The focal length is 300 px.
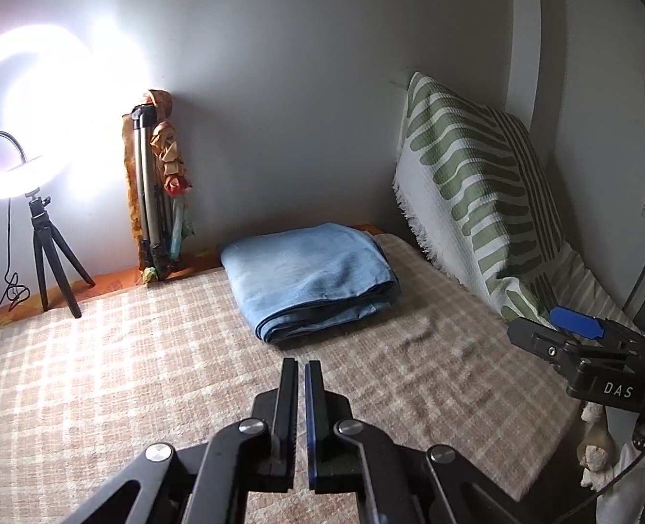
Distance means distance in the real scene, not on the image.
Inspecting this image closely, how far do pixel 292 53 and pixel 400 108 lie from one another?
29.5cm

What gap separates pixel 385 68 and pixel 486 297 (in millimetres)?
535

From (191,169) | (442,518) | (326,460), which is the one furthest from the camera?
(191,169)

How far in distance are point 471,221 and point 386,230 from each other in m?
0.279

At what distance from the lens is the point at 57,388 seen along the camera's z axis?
258mm

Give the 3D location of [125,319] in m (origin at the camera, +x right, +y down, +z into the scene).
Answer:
(-0.310, 0.084, 0.394)

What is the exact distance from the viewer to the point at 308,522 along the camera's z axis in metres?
0.201

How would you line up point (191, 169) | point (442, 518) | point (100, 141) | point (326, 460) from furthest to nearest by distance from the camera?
point (191, 169)
point (100, 141)
point (326, 460)
point (442, 518)

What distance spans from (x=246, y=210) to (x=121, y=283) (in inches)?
11.31

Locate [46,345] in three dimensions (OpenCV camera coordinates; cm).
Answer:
(-43.8, 12.1, 31.1)

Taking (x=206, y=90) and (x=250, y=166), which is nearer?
(x=206, y=90)

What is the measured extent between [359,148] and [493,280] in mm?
399

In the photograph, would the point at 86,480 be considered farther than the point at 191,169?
No

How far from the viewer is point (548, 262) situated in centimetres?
63.5

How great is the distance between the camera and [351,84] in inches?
21.82

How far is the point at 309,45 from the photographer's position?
471 millimetres

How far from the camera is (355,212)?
2.394ft

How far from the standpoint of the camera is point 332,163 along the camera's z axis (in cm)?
63.2

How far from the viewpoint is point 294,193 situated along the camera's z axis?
0.623 m

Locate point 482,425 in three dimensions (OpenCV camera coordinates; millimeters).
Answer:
(206, 197, 294)

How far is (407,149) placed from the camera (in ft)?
2.123

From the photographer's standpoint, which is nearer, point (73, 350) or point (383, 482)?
point (383, 482)

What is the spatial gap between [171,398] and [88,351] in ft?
0.552
